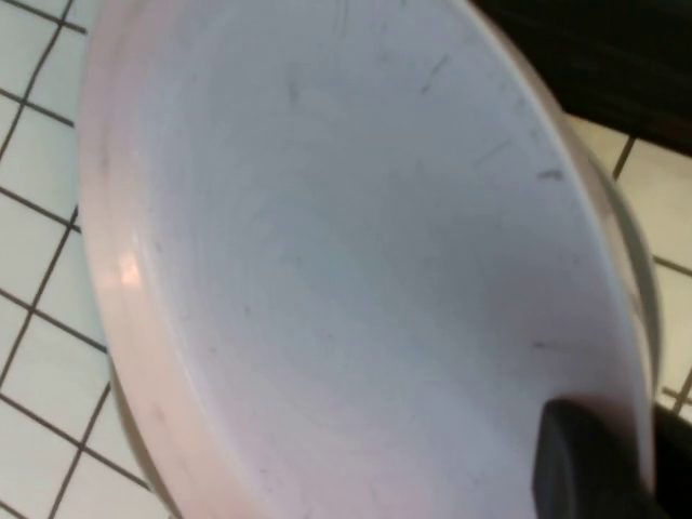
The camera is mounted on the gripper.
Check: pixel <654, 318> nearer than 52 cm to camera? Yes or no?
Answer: yes
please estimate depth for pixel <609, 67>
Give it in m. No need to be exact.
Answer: Its depth is about 0.23 m.
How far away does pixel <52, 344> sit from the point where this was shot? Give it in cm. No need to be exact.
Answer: Around 29 cm.
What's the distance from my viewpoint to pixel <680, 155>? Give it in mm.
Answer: I'd estimate 237 mm.
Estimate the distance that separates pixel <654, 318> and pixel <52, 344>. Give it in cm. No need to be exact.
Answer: Roughly 25 cm in a straight line.
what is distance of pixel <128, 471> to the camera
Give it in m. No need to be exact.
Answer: About 0.28 m from the camera.
